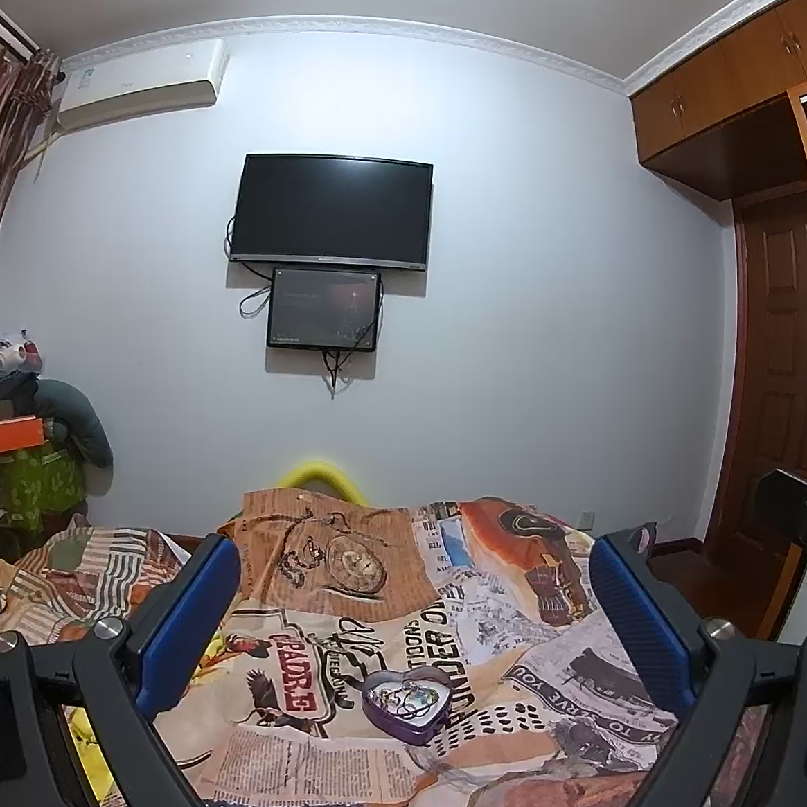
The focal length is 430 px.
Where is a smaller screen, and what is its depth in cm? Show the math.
Position in the image: (323, 308)
Endpoints: (320, 352), (328, 269)
Size in the image = sqrt((328 - 320)^2 + (352 - 269)^2) = 83 px
Actual size ≈ 30.1 cm
Depth = focal length * actual size / size in the image = 430 * 30.1 / 83 = 155.9 cm
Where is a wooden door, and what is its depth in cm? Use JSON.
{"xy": [773, 415], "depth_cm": 152.5}
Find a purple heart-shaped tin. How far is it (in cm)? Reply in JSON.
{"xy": [406, 704], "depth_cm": 38.7}
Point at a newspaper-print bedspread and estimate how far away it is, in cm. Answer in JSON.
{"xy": [343, 754], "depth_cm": 32.0}
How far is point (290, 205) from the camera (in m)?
1.37
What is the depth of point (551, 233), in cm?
162.9
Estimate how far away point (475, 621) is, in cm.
57.4
